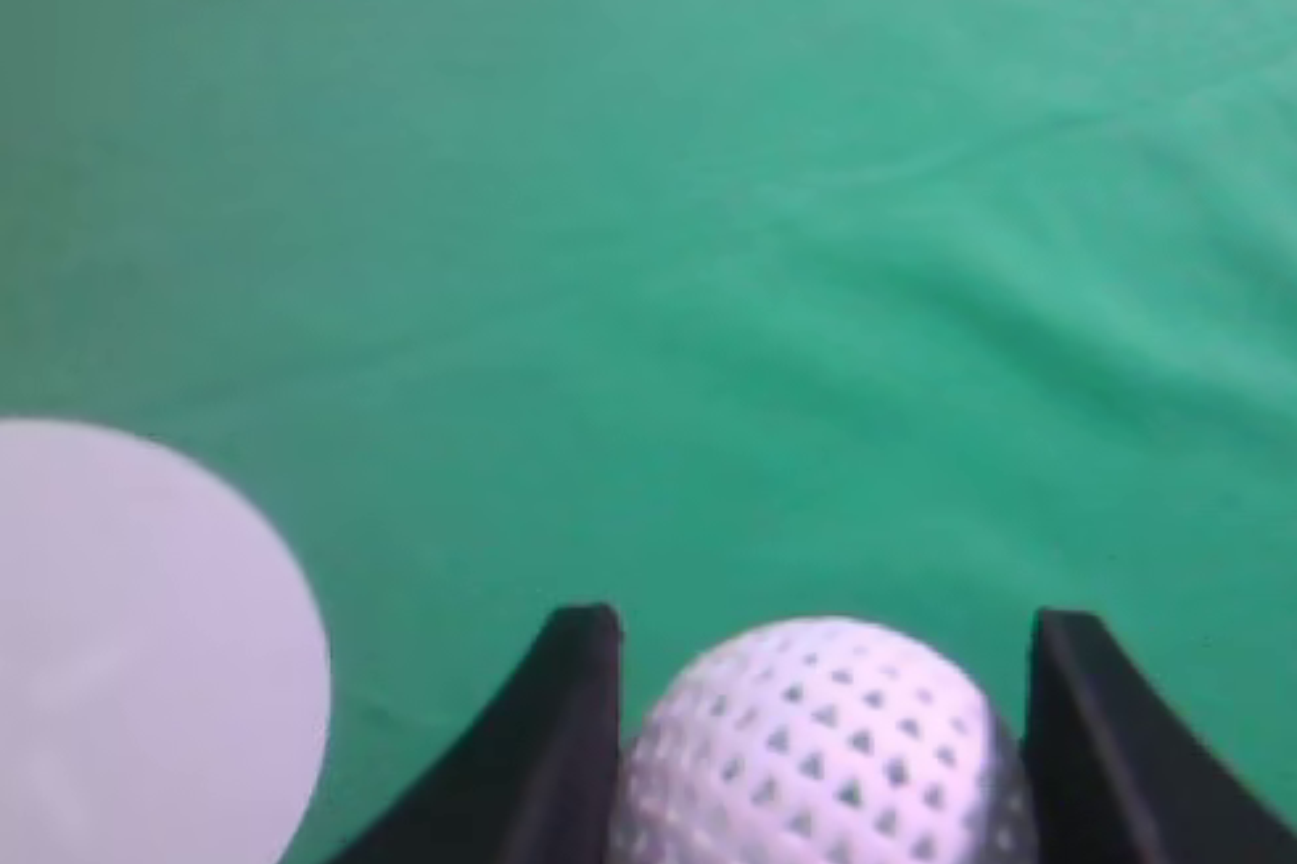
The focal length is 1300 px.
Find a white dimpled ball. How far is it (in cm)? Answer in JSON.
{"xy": [828, 854], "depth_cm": 9.6}
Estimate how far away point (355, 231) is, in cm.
28.8
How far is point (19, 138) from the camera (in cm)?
28.3
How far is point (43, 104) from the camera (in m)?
0.284
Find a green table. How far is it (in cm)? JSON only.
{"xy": [973, 236], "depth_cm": 30.4}
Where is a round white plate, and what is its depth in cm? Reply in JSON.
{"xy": [112, 727], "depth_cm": 26.1}
